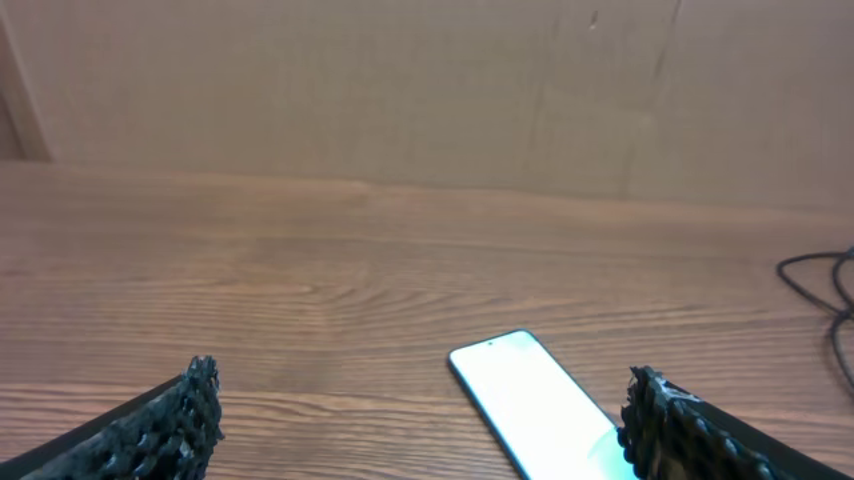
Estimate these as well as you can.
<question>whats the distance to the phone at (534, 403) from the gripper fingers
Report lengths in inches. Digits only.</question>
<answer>8.8</answer>
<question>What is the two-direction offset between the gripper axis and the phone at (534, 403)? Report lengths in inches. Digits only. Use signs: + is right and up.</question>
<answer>(2.8, -6.1)</answer>
